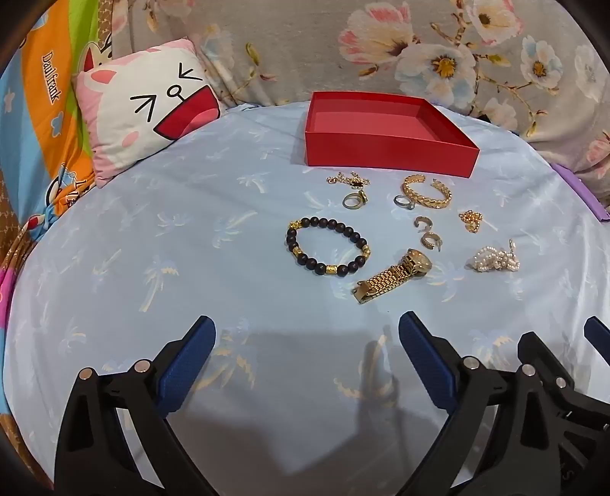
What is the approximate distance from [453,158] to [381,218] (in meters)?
0.16

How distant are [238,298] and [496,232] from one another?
258 mm

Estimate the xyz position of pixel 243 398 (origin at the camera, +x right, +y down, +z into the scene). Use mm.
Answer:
(-34, 84, 107)

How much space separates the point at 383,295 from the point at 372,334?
3.0 centimetres

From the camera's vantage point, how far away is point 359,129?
1.222 ft

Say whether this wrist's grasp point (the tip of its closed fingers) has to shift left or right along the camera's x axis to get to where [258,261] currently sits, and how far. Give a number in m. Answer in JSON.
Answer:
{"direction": "left", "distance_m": 0.035}

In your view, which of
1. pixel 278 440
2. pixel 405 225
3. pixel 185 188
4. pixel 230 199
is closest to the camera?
pixel 278 440

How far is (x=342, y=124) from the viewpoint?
0.39 m

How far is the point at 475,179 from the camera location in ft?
0.88

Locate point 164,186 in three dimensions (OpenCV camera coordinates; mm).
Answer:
(-202, -88, 285)

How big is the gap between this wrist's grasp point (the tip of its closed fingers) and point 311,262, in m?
0.04

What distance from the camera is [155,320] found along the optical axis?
5.57 inches

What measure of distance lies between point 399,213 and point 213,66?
2.089 feet

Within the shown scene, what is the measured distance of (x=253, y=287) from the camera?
16.1 centimetres

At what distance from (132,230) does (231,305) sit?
174mm

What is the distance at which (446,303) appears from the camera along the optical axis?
0.14 metres

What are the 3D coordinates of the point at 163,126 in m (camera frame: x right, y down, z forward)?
(-0.305, -0.260, 0.387)

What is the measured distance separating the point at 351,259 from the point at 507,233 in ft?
0.62

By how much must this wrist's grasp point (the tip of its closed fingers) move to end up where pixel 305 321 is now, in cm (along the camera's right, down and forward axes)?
(0.0, 1.1, 1.1)

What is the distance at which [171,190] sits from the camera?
0.891 feet

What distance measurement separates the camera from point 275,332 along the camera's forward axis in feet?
0.45

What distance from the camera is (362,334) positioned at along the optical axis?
0.13m

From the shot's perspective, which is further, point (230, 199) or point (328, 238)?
point (230, 199)

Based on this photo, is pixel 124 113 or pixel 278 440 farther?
pixel 124 113

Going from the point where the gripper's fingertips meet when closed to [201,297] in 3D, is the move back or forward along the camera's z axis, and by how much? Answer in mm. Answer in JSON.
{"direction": "forward", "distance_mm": 26}

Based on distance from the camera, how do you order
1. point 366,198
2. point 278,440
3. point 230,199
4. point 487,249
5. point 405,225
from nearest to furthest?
point 278,440, point 487,249, point 405,225, point 366,198, point 230,199

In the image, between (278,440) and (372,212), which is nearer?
(278,440)
